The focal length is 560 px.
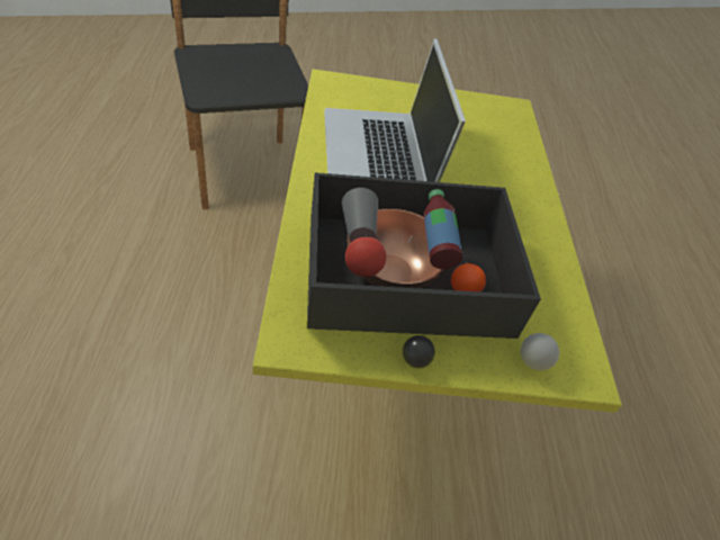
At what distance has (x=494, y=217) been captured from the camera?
1199 millimetres

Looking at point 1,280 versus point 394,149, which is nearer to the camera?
point 394,149

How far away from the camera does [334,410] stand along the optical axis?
167.8 cm

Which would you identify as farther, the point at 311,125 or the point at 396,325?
the point at 311,125

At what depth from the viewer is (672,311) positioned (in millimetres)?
2135

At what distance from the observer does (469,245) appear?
1.209 m

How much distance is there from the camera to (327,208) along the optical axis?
46.67 inches

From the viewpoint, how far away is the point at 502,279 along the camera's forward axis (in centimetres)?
113.3

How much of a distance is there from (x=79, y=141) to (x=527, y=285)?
2.077m

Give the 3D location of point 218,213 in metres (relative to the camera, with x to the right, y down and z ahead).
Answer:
(-0.549, -0.221, 2.171)

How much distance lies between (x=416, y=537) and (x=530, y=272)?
0.846 metres

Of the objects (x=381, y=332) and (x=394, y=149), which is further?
(x=394, y=149)

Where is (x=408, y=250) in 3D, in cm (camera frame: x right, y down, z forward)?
(10.1, -4.1, 115.7)

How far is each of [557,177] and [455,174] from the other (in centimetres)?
143.8

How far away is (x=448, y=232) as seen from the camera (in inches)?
40.16

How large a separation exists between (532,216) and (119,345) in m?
1.274

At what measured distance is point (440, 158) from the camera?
1233 millimetres
